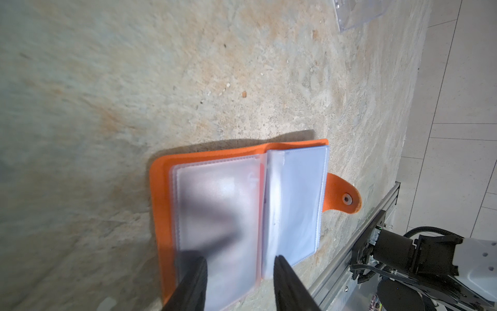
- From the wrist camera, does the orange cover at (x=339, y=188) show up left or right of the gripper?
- Right
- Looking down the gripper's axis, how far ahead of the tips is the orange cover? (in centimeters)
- 7.6 cm
